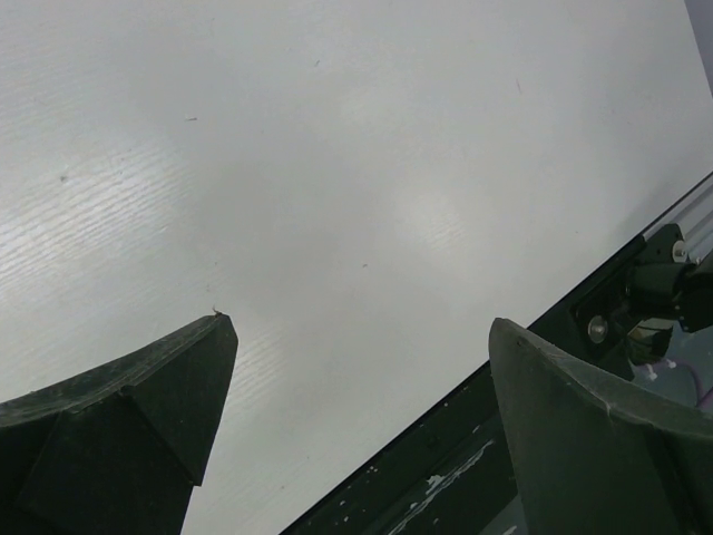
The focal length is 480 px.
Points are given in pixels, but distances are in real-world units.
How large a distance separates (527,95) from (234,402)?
38.6 centimetres

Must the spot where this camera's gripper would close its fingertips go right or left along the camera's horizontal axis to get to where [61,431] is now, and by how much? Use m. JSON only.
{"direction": "left", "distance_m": 0.043}

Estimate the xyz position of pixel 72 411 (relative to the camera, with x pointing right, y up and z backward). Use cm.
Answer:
(-4.4, -2.2, -7.6)

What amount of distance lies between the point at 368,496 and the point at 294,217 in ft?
0.79

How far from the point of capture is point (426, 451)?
16.81 inches

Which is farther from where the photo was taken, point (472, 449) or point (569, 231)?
point (569, 231)

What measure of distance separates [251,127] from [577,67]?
1.156ft

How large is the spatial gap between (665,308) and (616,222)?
10.6cm

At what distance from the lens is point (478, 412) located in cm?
45.0

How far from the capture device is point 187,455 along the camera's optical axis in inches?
4.50

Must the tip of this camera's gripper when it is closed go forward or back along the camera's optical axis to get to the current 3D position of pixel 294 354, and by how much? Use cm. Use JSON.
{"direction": "forward", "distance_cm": 22.6}

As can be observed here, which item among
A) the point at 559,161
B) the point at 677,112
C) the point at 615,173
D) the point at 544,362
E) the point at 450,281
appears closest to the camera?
the point at 544,362

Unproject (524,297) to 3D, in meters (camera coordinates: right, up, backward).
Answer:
(0.166, -0.029, -0.470)

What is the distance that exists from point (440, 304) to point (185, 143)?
244mm

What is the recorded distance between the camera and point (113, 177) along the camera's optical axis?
321 mm

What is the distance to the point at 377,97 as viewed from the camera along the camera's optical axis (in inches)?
15.71

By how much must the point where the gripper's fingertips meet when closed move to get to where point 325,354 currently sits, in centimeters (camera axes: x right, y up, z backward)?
(-2.5, -5.1, -23.6)

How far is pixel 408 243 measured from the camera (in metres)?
0.41

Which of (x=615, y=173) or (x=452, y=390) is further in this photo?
(x=615, y=173)

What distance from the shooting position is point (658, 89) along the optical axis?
54.9 centimetres

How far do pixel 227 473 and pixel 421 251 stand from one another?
0.765 feet

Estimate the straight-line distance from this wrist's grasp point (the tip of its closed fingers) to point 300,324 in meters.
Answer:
0.23

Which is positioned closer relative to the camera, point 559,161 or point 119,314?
point 119,314

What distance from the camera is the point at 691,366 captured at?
22.94 inches

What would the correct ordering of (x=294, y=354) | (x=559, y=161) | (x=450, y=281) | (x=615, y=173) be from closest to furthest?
1. (x=294, y=354)
2. (x=450, y=281)
3. (x=559, y=161)
4. (x=615, y=173)

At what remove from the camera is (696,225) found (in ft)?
1.92

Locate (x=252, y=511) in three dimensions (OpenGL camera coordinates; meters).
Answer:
(-0.078, -0.184, -0.364)
